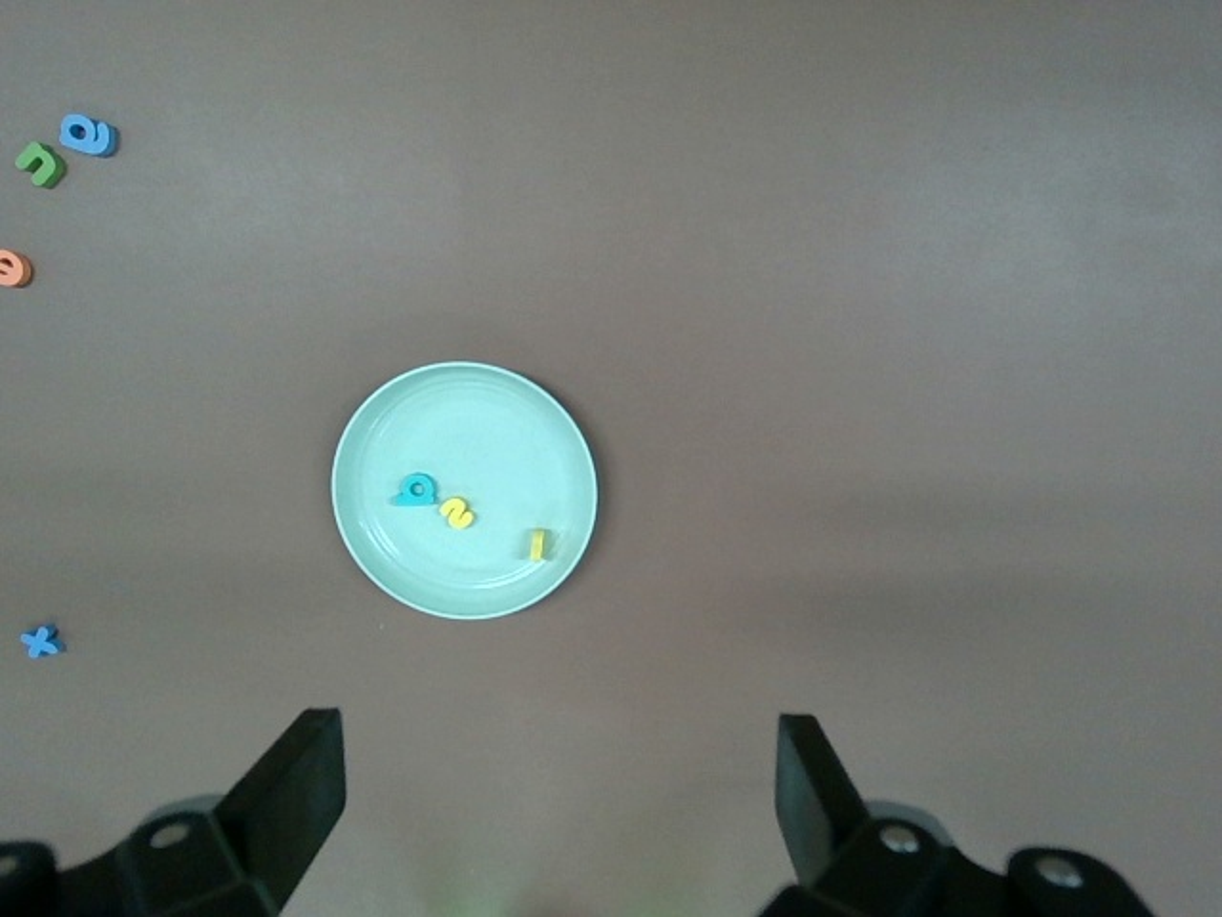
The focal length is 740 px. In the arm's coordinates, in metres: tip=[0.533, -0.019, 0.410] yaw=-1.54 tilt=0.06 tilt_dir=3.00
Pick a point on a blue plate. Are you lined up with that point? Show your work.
Blue plate: pixel (455, 438)
Going straight down, the gripper lands at: (601, 445)
Error right in the image ~ -0.111 m
Error up in the image ~ 0.007 m
Image right, in the arm's axes = (cos(yaw), sin(yaw)) = (cos(-1.54), sin(-1.54)) = (0.031, -1.000)
Image up, in the arm's axes = (-sin(yaw), cos(yaw)) = (1.000, 0.031)
Move = error right * image right + error up * image up = -0.111 * (0.031, -1.000) + 0.007 * (1.000, 0.031) = (0.004, 0.111) m
Goal = tip + move = (0.533, -0.019) + (0.004, 0.111) = (0.537, 0.092) m
Distance to move = sqrt(0.004**2 + 0.111**2) = 0.111 m
Lined up (within 0.02 m)? 0.111 >= 0.02, so no
